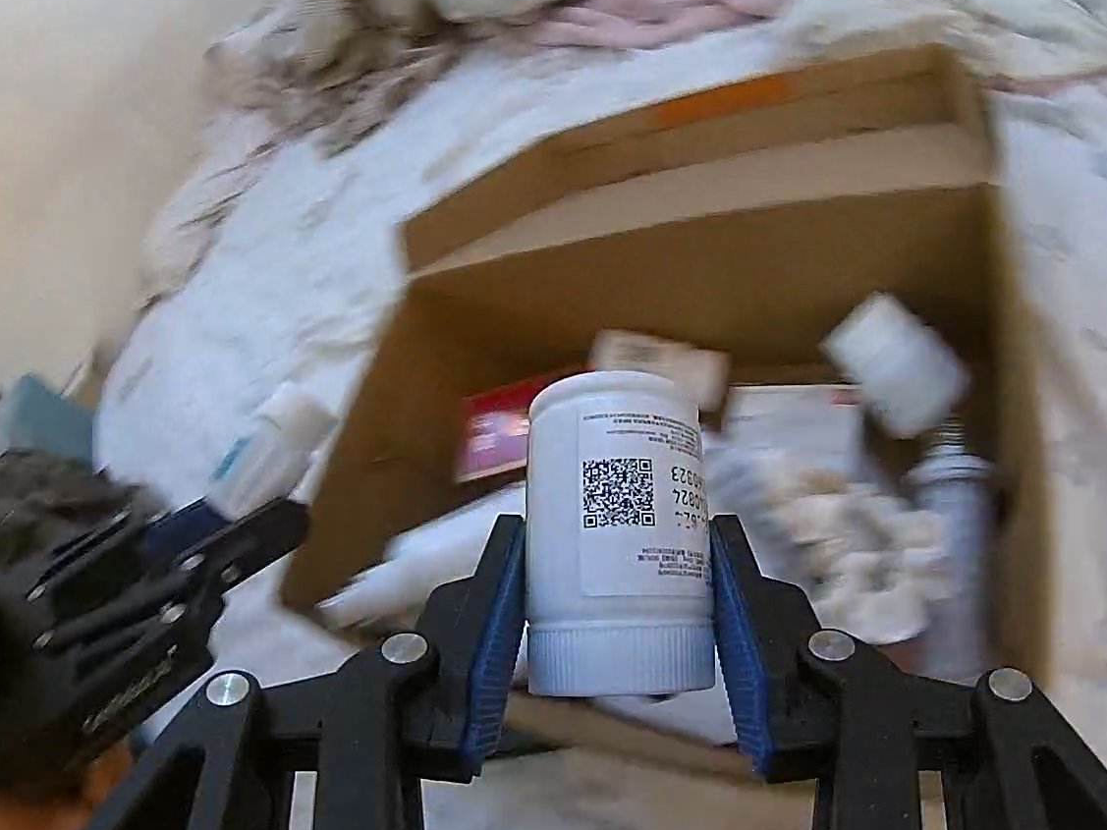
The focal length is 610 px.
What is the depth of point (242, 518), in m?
0.17
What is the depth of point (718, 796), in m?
0.19
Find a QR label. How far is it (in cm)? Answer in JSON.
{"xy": [617, 534], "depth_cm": 10.5}
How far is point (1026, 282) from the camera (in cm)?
23.0
